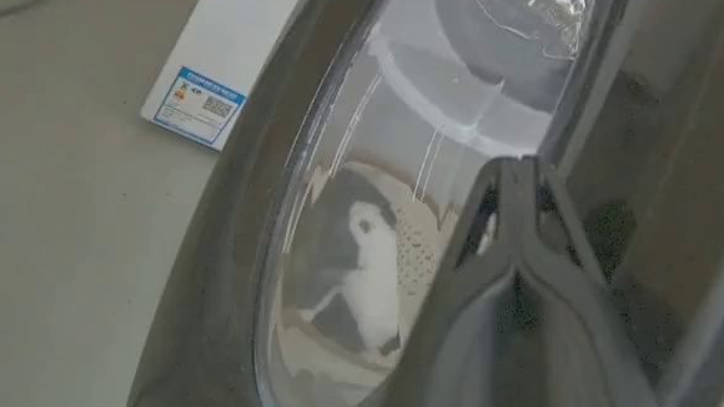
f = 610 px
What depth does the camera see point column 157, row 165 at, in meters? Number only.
0.770

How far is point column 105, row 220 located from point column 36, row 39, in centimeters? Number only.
22.5

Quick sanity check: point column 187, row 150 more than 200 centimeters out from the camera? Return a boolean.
False

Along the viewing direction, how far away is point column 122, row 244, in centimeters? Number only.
71.9

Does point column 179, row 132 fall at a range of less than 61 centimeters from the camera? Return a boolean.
False

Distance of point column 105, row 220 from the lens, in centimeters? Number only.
72.0

